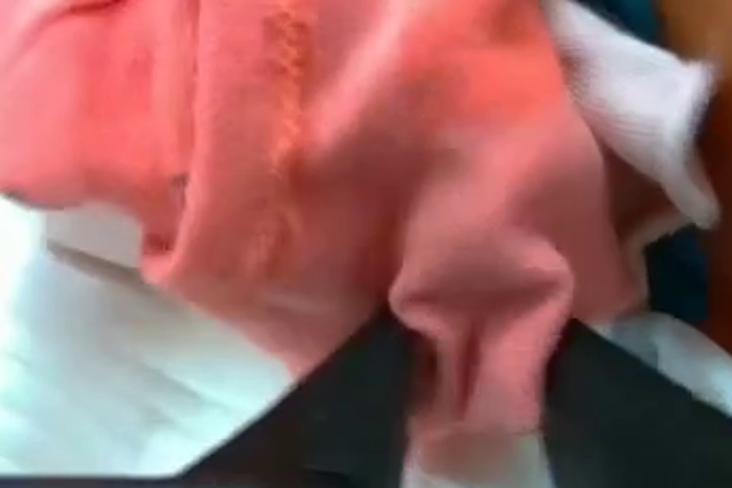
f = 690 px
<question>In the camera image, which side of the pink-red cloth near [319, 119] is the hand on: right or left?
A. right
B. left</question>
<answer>A</answer>
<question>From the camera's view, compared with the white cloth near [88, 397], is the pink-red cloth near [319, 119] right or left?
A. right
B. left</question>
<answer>A</answer>
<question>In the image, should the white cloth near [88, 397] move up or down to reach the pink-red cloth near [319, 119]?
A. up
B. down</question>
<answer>A</answer>
